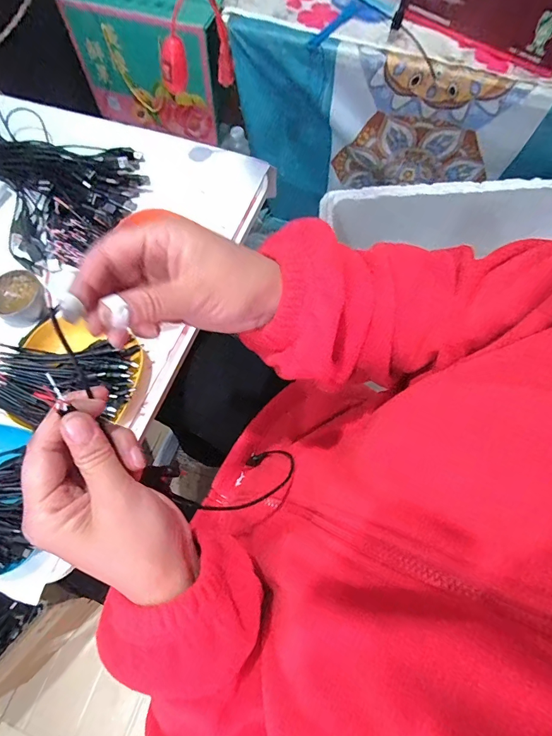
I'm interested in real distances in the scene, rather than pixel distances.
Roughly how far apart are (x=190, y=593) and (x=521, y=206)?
0.791 m

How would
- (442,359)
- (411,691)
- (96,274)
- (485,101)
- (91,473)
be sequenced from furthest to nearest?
1. (485,101)
2. (442,359)
3. (96,274)
4. (91,473)
5. (411,691)

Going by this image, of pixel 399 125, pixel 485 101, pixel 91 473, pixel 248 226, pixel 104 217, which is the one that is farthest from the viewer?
pixel 399 125

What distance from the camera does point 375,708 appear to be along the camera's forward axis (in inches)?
7.15

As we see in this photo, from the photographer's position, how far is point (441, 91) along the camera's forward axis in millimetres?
656

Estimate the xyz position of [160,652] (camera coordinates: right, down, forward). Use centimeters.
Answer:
(-6.4, 15.8, 20.0)

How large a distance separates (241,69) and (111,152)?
31.4 cm

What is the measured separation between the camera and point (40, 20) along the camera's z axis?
0.841 m

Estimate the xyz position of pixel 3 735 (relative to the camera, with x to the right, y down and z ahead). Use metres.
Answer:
(-0.579, 0.782, 0.731)

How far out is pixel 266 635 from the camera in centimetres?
26.4

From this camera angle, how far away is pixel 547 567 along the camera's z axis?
0.580 ft

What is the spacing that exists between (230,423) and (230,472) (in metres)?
0.090

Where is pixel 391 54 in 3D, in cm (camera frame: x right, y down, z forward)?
(16.7, -46.0, 64.5)

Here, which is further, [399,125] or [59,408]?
[399,125]

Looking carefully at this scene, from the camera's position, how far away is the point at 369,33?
652 millimetres

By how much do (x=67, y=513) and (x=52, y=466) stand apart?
0.087ft

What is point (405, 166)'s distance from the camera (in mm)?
798

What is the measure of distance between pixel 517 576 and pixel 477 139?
2.465ft

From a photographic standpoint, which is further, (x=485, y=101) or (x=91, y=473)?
(x=485, y=101)

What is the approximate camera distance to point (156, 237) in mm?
240

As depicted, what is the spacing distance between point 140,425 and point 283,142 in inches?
26.20

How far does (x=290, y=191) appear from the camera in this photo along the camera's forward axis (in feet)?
3.012

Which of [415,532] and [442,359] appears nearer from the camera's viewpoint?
[415,532]
